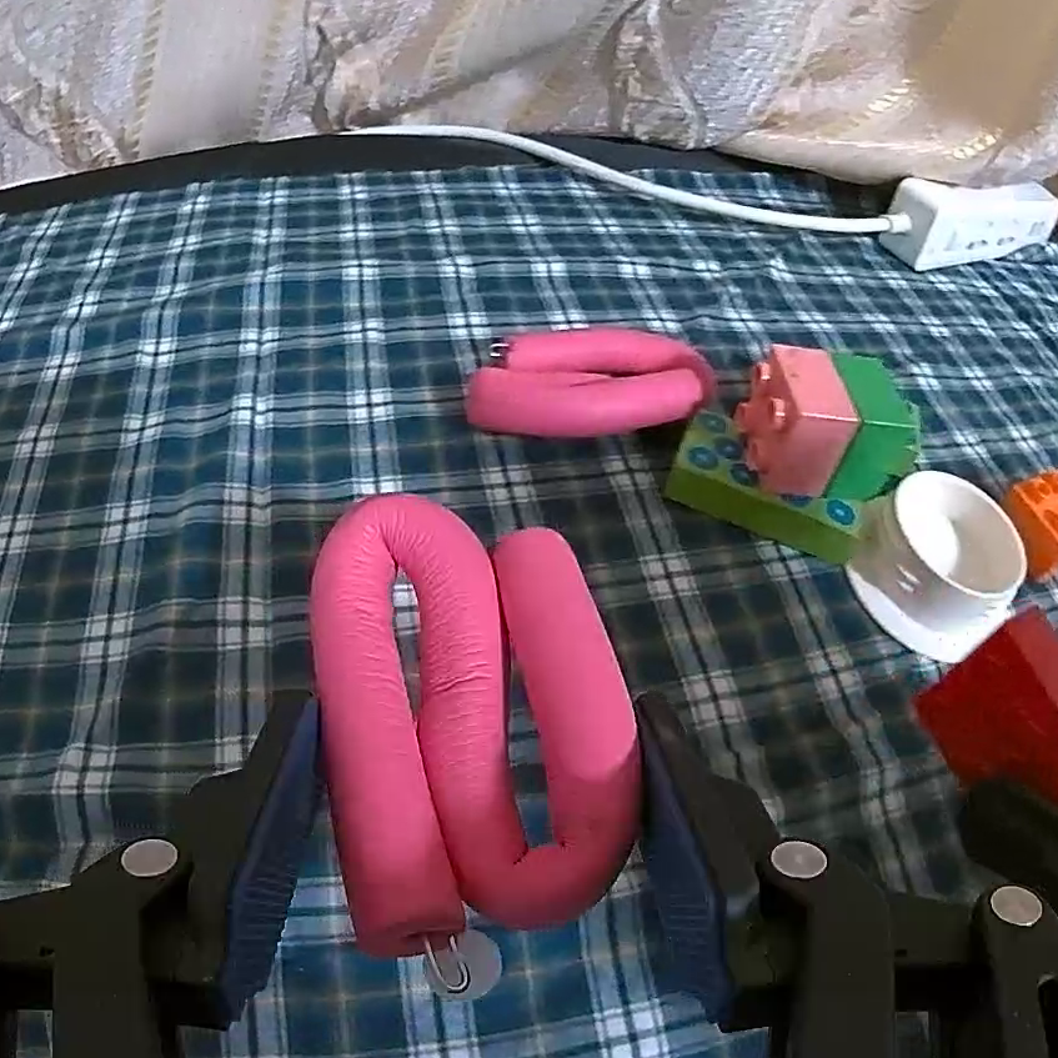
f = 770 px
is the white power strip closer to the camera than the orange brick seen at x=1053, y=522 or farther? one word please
Farther.
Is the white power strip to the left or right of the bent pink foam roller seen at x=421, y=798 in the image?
Right.
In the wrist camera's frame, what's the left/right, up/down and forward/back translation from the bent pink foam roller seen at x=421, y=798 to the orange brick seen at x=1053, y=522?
8.1 inches right; 1.4 inches up; 4.2 inches forward.
